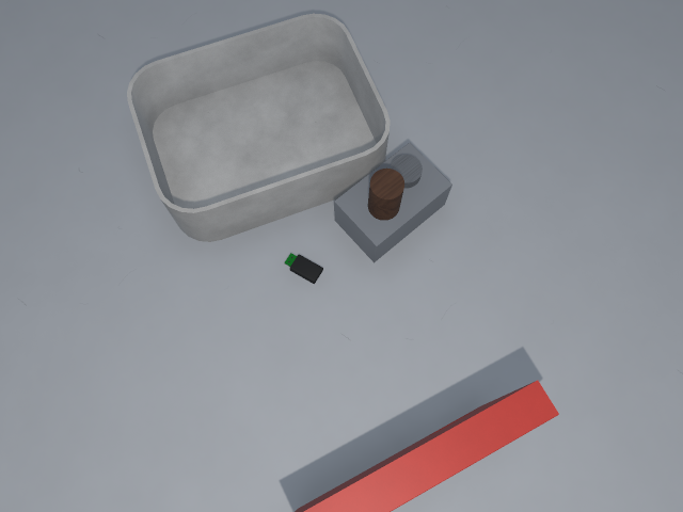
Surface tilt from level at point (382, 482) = 0°
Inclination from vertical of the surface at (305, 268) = 89°
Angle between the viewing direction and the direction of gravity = 20°
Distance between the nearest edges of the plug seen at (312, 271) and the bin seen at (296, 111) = 2 inches
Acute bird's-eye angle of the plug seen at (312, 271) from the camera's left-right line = 31°
